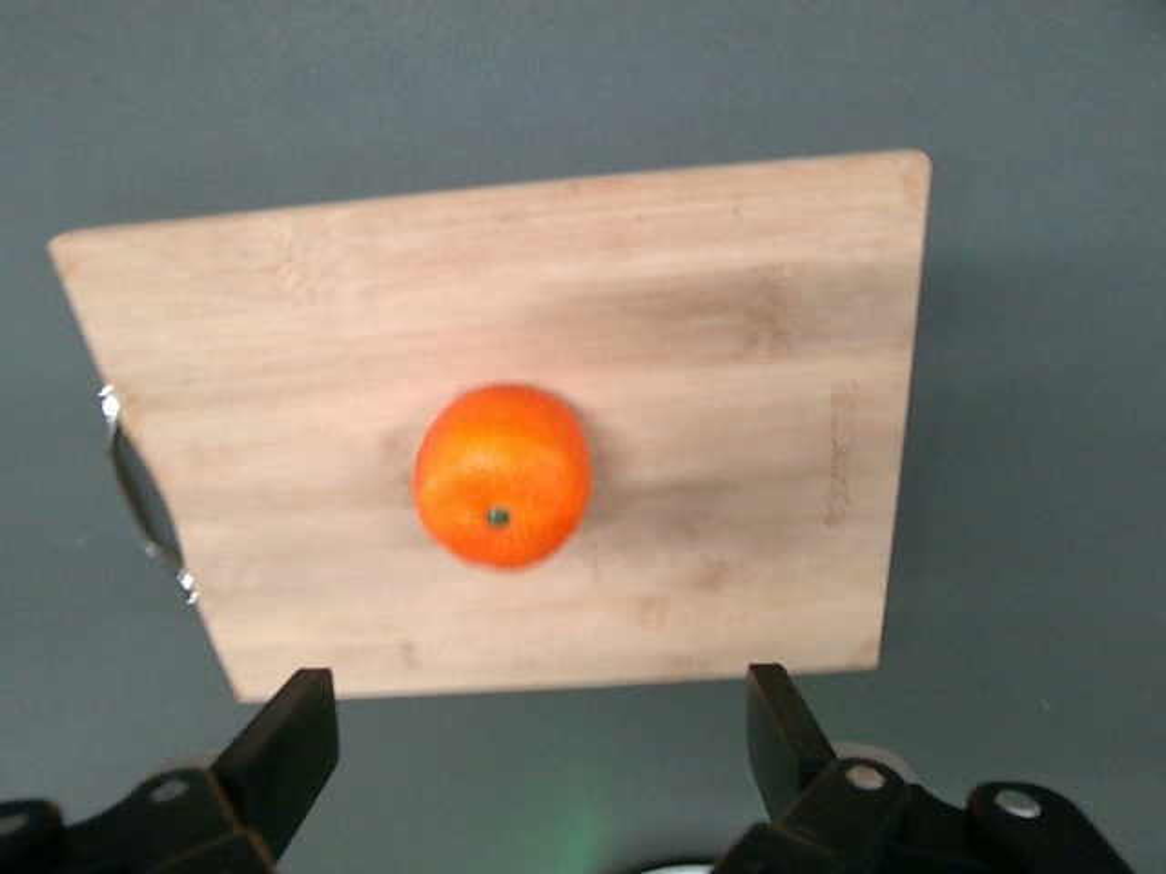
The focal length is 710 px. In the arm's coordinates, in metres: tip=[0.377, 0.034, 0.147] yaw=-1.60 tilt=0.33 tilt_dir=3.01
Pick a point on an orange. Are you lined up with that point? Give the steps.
Orange: at (503, 465)
Going straight down, the gripper lands at: (568, 505)
Error right in the picture ≈ -0.022 m
Error up in the picture ≈ 0.017 m
Picture right, in the arm's axes = (cos(yaw), sin(yaw)) = (cos(-1.60), sin(-1.60)) = (-0.029, -1.000)
Picture up, in the arm's axes = (-sin(yaw), cos(yaw)) = (1.000, -0.029)
Move = error right · picture right + error up · picture up = -0.022 · (-0.029, -1.000) + 0.017 · (1.000, -0.029) = (0.018, 0.022) m
Goal = tip + move = (0.377, 0.034) + (0.018, 0.022) = (0.395, 0.056) m
Length of the move = √(0.018² + 0.022²) = 0.028 m
Lined up (within 0.02 m)? 0.028 ≥ 0.02, so no
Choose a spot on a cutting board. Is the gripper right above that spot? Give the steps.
Cutting board: at (718, 314)
Going straight down, the gripper lands at: (568, 505)
Error right in the picture ≈ 0.057 m
Error up in the picture ≈ 0.059 m
Picture right, in the arm's axes = (cos(yaw), sin(yaw)) = (cos(-1.60), sin(-1.60)) = (-0.029, -1.000)
Picture up, in the arm's axes = (-sin(yaw), cos(yaw)) = (1.000, -0.029)
Move = error right · picture right + error up · picture up = 0.057 · (-0.029, -1.000) + 0.059 · (1.000, -0.029) = (0.057, -0.059) m
Goal = tip + move = (0.377, 0.034) + (0.057, -0.059) = (0.434, -0.025) m
Length of the move = √(0.057² + (-0.059)²) = 0.082 m
Lined up (within 0.02 m)? 0.082 ≥ 0.02, so no
